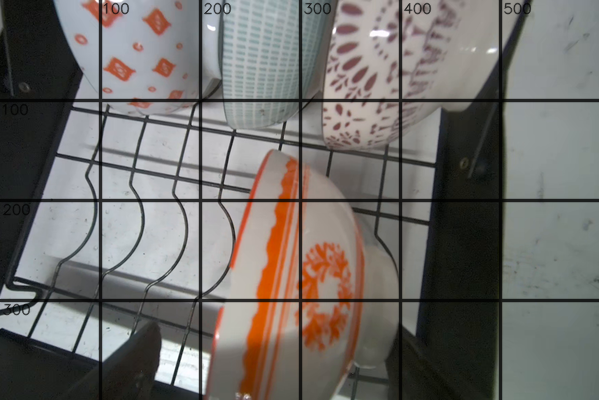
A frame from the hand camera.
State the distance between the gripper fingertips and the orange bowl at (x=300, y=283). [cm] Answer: 4.3 centimeters
